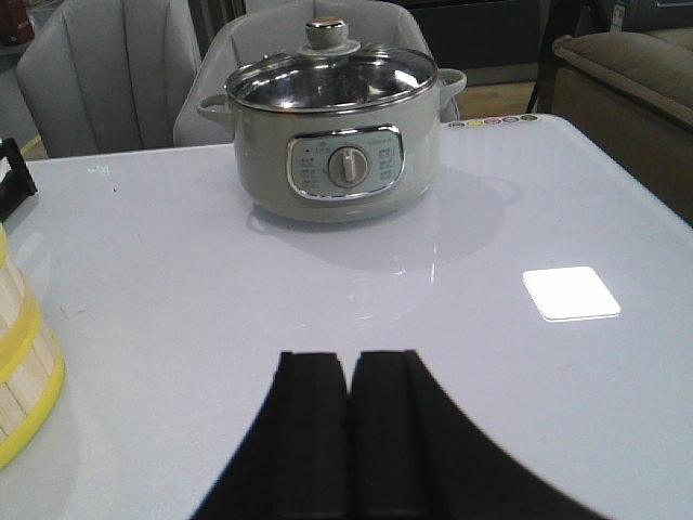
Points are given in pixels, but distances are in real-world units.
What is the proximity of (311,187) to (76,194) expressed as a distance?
14.67 inches

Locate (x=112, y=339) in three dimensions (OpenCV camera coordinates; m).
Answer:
(-0.203, 0.081, 0.473)

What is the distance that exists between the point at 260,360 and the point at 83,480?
0.476ft

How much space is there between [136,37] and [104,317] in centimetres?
112.9

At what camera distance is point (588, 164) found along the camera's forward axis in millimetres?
693

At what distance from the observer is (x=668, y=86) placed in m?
1.196

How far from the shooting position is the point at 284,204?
0.576 meters

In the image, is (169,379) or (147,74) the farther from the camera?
(147,74)

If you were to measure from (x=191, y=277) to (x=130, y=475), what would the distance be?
22.2 cm

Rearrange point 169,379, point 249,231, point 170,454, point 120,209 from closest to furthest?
point 170,454, point 169,379, point 249,231, point 120,209

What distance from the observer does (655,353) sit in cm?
41.3

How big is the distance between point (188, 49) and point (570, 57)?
1.071 meters

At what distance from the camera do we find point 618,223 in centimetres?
57.2

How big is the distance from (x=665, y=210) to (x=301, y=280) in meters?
0.404

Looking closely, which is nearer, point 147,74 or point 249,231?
point 249,231

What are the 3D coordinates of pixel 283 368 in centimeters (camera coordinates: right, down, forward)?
(-1.2, 2.4, 10.7)

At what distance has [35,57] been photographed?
1.361 m

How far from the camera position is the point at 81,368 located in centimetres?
44.4

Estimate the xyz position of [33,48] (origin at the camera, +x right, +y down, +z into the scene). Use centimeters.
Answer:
(-78.6, -50.6, 136.4)

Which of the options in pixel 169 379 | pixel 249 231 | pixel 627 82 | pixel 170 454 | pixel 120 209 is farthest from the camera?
pixel 627 82

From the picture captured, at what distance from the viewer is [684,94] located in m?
1.143

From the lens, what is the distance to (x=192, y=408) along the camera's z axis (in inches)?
15.76

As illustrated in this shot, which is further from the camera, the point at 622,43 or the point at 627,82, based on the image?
the point at 622,43
